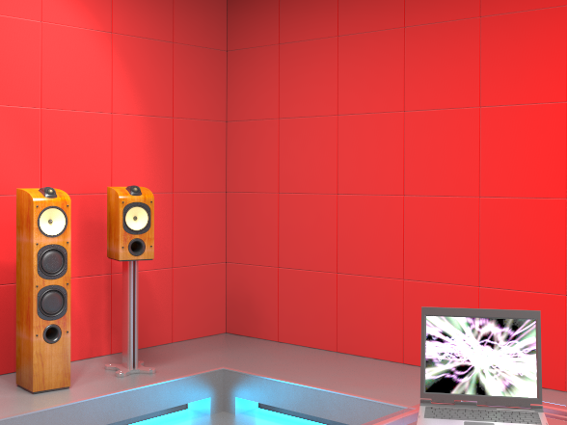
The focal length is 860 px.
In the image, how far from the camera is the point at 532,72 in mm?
4506

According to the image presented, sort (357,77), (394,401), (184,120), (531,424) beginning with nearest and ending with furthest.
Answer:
1. (531,424)
2. (394,401)
3. (357,77)
4. (184,120)

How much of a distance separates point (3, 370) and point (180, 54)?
2.31 m

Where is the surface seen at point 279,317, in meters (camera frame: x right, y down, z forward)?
(-0.03, 0.70, 5.76)

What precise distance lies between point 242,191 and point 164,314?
1.00 meters

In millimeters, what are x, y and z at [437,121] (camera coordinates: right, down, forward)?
(886, -522, 4901)

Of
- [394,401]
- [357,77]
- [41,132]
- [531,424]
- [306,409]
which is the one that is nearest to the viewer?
[531,424]

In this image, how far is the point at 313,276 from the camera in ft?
18.2

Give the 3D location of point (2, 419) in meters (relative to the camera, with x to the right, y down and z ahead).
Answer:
(-1.28, 0.94, 3.93)

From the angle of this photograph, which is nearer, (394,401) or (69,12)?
(394,401)

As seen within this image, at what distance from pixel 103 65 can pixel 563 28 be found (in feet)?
8.85

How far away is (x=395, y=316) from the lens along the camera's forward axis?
16.8 feet

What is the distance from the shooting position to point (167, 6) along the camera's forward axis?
560cm

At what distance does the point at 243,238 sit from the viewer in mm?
5964

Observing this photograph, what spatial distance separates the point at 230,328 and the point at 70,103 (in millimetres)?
1984

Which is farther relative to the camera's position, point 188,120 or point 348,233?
point 188,120

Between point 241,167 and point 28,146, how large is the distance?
1.59 m

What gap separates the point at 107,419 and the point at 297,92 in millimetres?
2419

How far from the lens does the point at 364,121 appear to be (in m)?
5.24

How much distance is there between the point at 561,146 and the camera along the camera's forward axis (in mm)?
4414

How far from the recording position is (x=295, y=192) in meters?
5.63

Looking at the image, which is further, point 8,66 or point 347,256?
point 347,256

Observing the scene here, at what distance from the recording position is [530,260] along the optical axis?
179 inches
